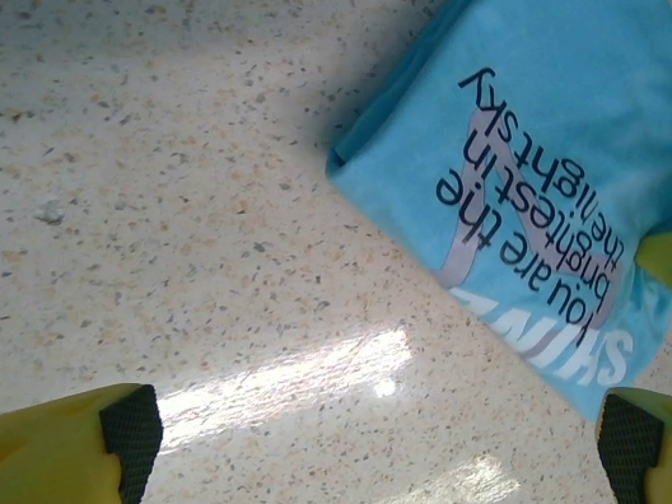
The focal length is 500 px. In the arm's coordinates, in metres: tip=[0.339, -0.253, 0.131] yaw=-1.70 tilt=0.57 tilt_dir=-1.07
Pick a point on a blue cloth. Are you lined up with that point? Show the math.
Blue cloth: at (553, 127)
Going straight down, the gripper lands at: (239, 277)
Gap right in the image ≈ 0.135 m
Gap up in the image ≈ 0.061 m
Image right, in the arm's axes = (cos(yaw), sin(yaw)) = (cos(-1.70), sin(-1.70)) = (-0.129, -0.992)
Image up, in the arm's axes = (-sin(yaw), cos(yaw)) = (0.992, -0.129)
Move = gap right · image right + gap up · image up = 0.135 · (-0.129, -0.992) + 0.061 · (0.992, -0.129) = (0.043, -0.142) m
Target = tip + move = (0.339, -0.253) + (0.043, -0.142) = (0.382, -0.395) m
Length of the move = √(0.043² + (-0.142)²) = 0.148 m
Lined up (within 0.02 m)? 0.148 ≥ 0.02, so no
